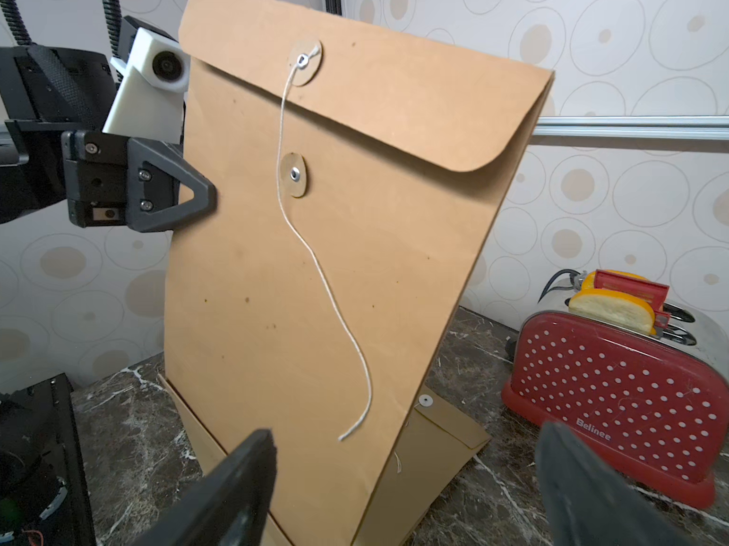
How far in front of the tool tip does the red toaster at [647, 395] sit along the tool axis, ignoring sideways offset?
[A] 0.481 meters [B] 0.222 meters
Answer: [B] 0.222 meters
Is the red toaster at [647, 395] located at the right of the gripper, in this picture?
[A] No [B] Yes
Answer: [B] Yes
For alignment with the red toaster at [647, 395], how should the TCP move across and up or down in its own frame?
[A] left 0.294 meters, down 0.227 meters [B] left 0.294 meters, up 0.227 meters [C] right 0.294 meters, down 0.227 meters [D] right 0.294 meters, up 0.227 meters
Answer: [C] right 0.294 meters, down 0.227 meters
